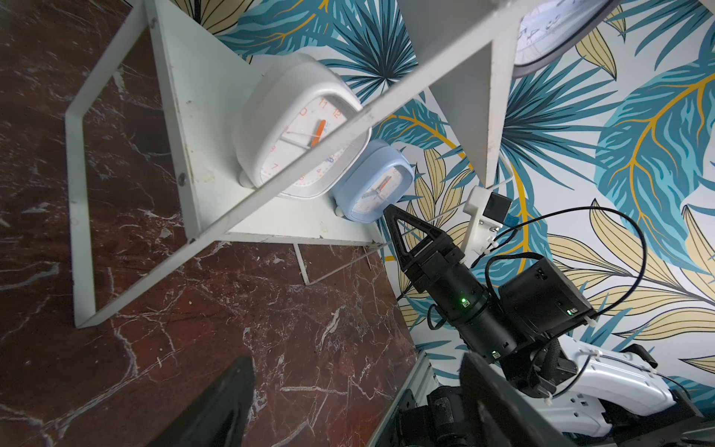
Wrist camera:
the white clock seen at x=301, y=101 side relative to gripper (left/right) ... Left.
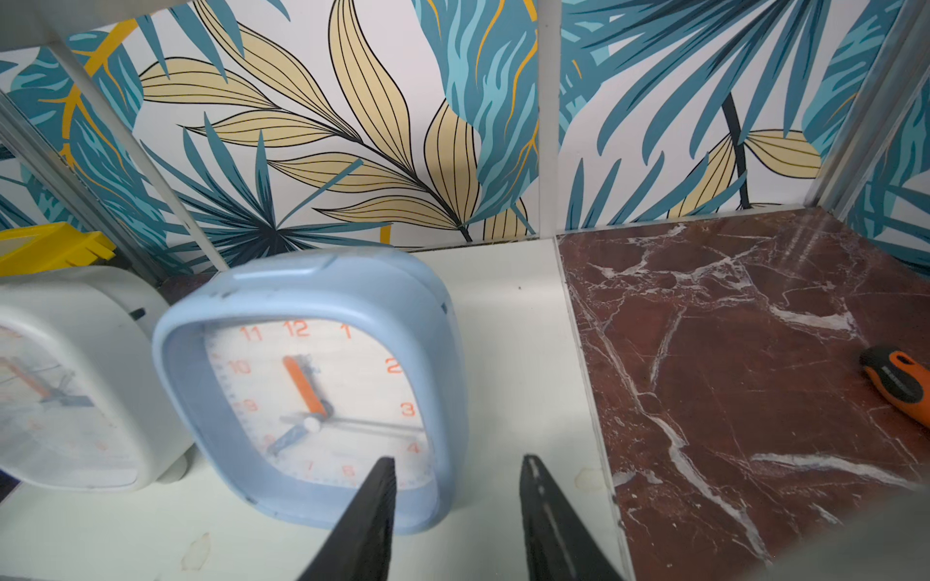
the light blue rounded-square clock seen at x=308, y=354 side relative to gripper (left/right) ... Left.
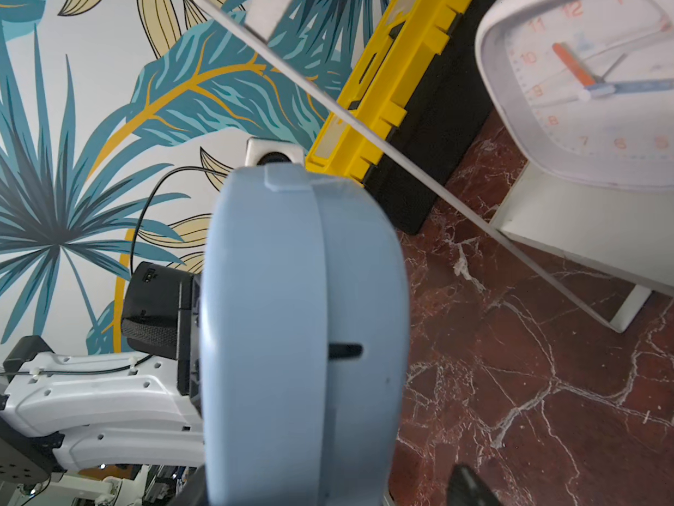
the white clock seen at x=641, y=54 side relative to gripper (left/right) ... Right.
